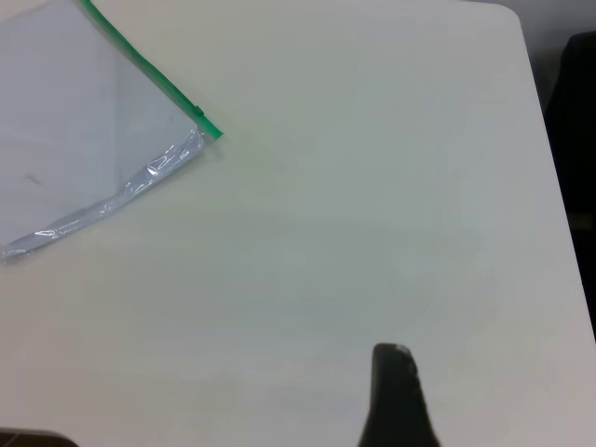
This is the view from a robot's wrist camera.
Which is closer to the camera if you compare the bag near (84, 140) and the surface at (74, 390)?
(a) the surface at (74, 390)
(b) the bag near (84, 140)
(a) the surface at (74, 390)
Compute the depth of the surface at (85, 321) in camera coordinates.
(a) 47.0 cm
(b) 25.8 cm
(a) 47.0 cm
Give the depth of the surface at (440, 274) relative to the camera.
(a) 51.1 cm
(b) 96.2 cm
(a) 51.1 cm
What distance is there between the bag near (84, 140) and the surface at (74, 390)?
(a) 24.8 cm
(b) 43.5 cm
(a) 24.8 cm
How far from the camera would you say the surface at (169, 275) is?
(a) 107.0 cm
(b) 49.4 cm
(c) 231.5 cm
(b) 49.4 cm
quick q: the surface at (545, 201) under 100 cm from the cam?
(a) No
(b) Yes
(b) Yes
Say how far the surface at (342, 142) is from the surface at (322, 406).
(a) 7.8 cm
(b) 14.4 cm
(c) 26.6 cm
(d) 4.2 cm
(c) 26.6 cm
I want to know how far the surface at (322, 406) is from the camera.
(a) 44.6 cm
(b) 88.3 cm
(a) 44.6 cm
